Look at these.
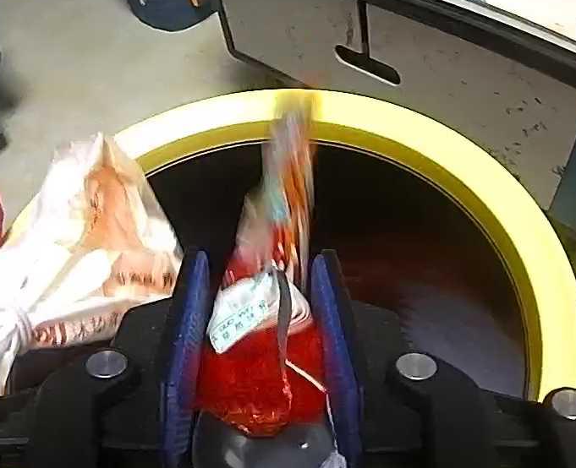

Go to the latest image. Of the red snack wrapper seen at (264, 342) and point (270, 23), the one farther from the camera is point (270, 23).
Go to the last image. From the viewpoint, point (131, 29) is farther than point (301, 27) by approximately 59 cm.
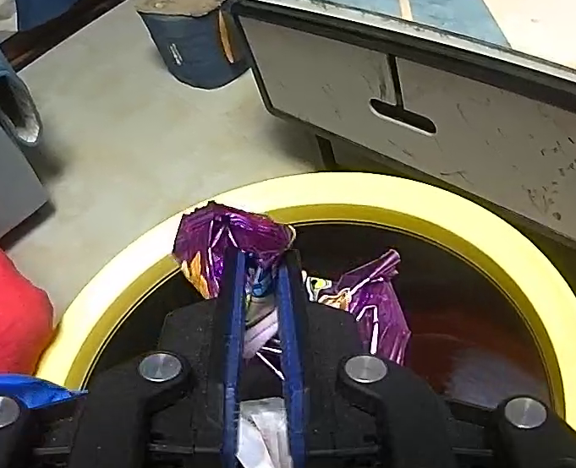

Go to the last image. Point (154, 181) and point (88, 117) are 42 cm apart.
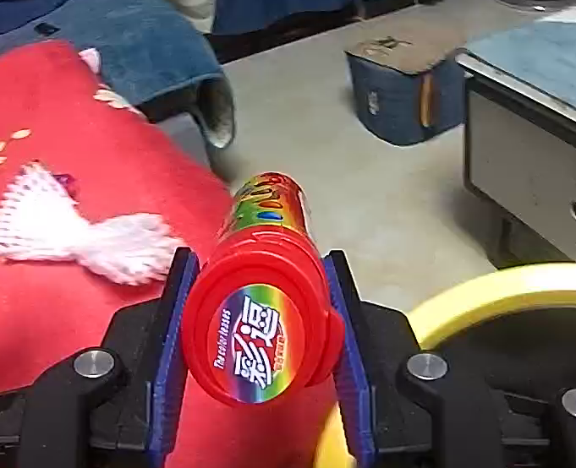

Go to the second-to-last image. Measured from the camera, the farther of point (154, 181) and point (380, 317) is point (154, 181).
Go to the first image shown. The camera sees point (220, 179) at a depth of 29 cm.
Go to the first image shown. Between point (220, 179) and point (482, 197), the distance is 15 cm.
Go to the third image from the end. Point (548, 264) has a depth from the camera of 20 cm.
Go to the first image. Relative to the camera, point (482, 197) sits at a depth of 22 cm.
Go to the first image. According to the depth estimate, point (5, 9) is 148 cm from the camera.
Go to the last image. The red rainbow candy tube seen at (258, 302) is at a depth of 9 cm.
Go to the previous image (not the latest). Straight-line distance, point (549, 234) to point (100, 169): 101 cm.
